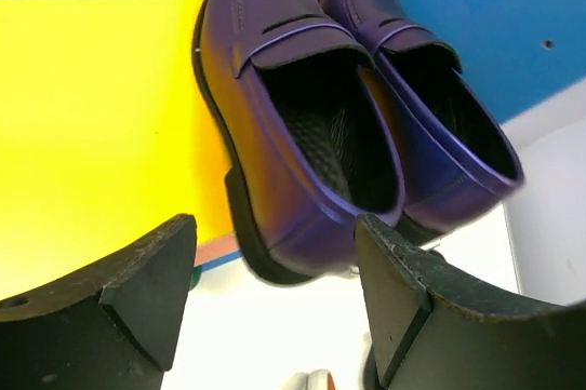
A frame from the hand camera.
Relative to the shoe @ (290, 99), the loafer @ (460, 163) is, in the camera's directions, 11.0cm right, 4.2cm down and 0.5cm back.
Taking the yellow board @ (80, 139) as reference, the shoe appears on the right side in the photo.
